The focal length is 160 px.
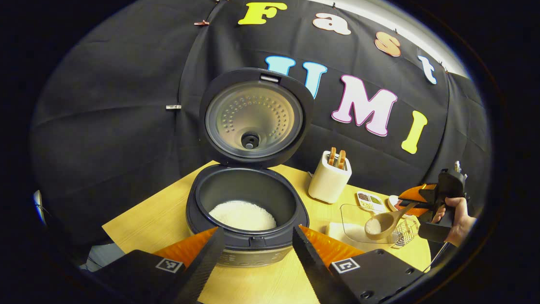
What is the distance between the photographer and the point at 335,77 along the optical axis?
67.7 centimetres

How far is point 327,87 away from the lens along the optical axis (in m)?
0.704

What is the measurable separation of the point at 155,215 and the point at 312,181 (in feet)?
1.797

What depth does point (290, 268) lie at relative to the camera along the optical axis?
0.249 meters

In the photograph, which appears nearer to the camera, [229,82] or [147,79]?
[229,82]

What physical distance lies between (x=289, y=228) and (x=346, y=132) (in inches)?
27.39

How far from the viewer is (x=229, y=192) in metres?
0.362

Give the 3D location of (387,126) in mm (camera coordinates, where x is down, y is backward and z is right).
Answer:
(-167, -669, 657)

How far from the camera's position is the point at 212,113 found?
0.277 metres

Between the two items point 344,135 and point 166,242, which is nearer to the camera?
point 166,242

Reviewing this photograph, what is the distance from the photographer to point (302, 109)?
29.4 centimetres

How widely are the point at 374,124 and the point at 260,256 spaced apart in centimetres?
85.2

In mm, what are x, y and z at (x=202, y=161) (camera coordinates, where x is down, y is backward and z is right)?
(70, -914, -430)

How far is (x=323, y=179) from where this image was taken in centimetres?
52.5

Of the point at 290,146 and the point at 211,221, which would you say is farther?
the point at 290,146

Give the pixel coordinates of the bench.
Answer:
[259,291]

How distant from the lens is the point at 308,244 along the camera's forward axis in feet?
0.329

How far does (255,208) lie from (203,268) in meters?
0.312
